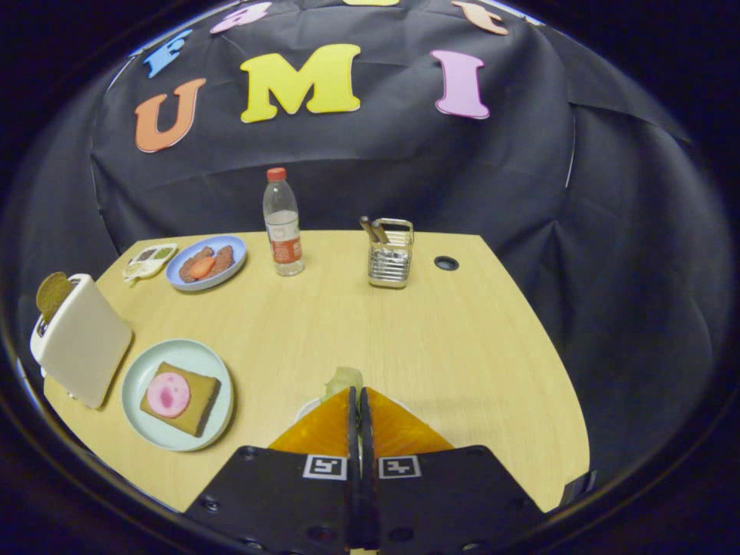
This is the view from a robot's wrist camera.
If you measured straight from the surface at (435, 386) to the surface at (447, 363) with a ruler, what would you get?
About 4.8 cm.
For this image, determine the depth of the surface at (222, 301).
Roughly 41.5 cm.
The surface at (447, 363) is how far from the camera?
The depth is 32.1 cm.
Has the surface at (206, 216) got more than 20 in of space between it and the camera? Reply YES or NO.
YES
